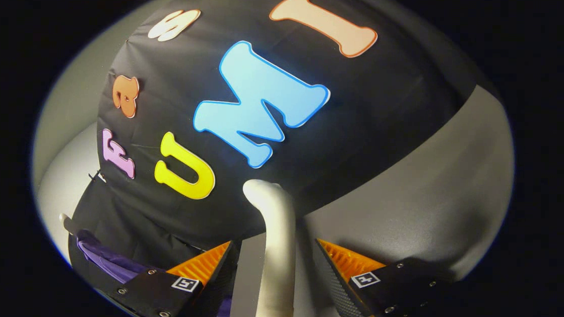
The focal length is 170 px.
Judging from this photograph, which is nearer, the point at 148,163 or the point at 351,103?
the point at 351,103

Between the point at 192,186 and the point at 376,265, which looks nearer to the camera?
the point at 376,265

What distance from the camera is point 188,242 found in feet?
2.509

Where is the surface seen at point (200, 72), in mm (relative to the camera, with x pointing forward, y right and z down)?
(376, -229, -295)

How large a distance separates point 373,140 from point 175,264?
133.1 cm

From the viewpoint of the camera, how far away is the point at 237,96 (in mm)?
413

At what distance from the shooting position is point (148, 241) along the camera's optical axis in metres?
0.683

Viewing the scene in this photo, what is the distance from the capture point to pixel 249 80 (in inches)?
15.19

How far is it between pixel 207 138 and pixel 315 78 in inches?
14.97

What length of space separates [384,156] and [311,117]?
0.272 metres

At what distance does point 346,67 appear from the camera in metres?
0.337

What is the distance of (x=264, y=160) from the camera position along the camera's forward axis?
51.4 cm

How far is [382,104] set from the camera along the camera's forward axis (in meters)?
0.373

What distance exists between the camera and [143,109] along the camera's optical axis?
44.5 centimetres

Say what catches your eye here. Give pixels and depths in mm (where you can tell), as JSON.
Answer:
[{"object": "steamer handle", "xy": [274, 246]}, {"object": "black cloth wall", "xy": [372, 115], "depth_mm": 396}]

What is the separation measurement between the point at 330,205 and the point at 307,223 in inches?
1.90

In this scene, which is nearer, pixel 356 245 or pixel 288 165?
pixel 356 245

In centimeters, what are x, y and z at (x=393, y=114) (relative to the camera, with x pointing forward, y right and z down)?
(38.1, 32.0, -15.1)
